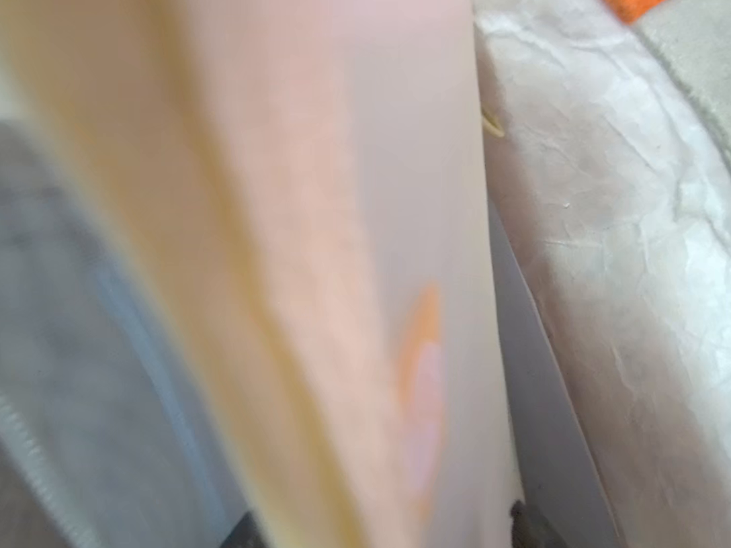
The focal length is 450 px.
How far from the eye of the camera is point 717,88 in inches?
4.71

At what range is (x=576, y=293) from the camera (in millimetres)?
178

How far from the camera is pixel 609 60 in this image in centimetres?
12.5

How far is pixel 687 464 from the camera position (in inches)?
5.72

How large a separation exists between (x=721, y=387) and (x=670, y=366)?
0.050 feet

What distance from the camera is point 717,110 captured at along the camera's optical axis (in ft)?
0.404

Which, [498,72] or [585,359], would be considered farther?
[585,359]

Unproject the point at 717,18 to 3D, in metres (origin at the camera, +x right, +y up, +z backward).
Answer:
(0.088, 0.060, -0.110)

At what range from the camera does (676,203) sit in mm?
142

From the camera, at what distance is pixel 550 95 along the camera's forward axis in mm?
137

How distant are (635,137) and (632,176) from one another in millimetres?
14

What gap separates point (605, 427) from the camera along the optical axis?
0.171m

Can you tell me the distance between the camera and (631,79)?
5.00 inches

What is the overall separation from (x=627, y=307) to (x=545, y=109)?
0.074m

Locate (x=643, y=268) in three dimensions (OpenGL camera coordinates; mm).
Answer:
(98, 2, -154)

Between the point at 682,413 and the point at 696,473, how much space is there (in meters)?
0.018

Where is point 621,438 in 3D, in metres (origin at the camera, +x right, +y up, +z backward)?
(0.098, -0.058, -0.166)

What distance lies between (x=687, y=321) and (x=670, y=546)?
0.076m

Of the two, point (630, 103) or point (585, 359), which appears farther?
point (585, 359)

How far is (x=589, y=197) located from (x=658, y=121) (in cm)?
3.3
